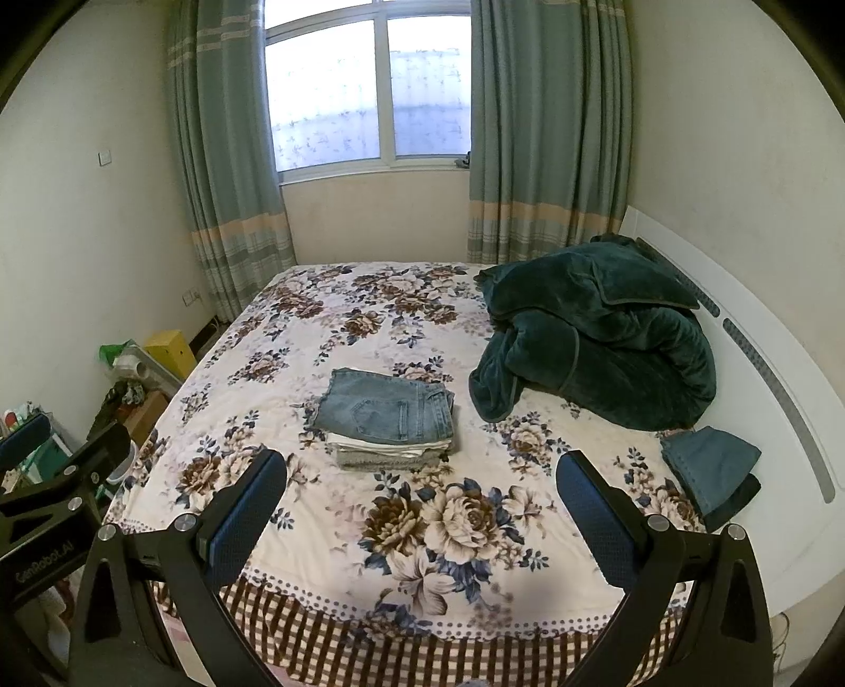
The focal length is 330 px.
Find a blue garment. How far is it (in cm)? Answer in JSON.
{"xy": [368, 406], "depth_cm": 76.1}
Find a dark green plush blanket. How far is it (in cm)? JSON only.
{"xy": [594, 323], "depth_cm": 85.1}
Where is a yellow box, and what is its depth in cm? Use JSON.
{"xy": [168, 346], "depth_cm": 147.4}
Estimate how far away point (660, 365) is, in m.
0.817
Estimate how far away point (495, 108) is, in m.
1.224
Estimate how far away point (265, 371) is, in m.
1.064
